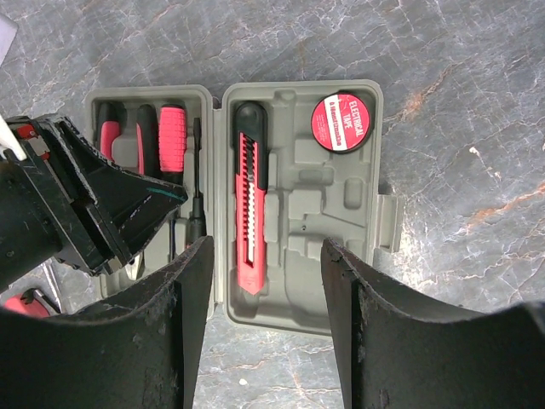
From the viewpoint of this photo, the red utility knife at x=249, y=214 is 10.9 in away.
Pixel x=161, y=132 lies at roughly 10.9 in from the camera.
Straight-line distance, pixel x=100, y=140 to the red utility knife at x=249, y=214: 5.8 in.
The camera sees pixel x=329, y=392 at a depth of 12.0 in.
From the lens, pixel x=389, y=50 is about 9.9 in away.
